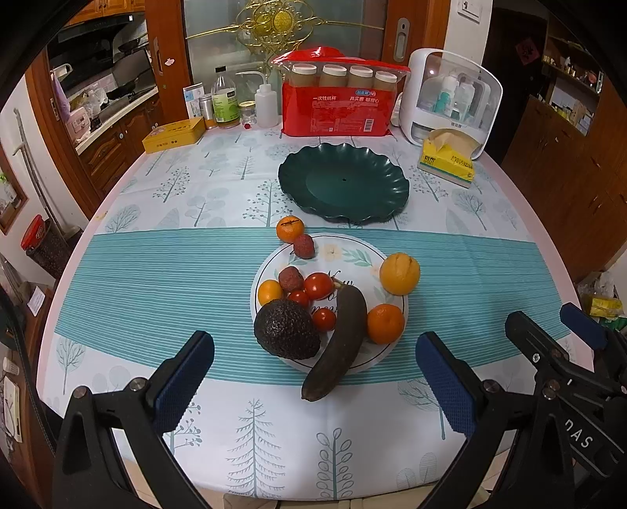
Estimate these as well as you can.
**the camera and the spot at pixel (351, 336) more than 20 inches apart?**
No.

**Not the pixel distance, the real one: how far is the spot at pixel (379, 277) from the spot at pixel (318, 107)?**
16.6 inches.

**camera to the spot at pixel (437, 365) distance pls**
3.3 inches.

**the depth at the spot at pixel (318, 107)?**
18.8 inches.

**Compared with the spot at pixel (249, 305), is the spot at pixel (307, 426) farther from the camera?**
No.

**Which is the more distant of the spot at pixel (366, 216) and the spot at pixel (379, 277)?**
The spot at pixel (366, 216).

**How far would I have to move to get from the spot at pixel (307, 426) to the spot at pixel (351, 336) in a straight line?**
4.3 inches.

